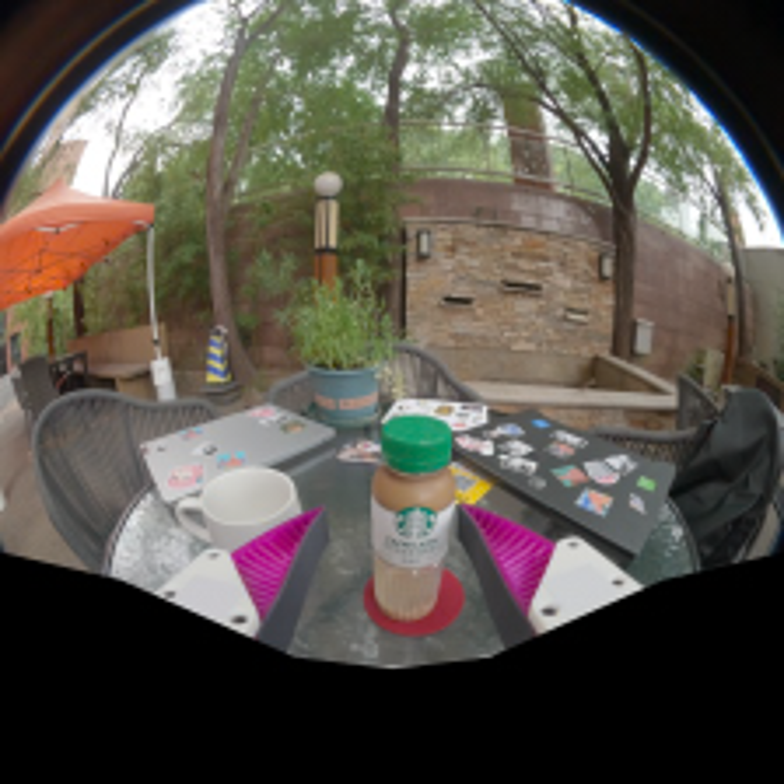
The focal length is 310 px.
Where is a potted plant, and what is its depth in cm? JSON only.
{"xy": [344, 334], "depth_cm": 54.2}
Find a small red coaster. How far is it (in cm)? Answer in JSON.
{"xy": [446, 607], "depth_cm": 21.0}
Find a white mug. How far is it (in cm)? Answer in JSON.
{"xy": [236, 509], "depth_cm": 26.3}
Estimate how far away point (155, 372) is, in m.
2.288
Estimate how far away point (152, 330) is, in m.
2.266
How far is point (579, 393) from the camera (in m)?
1.685
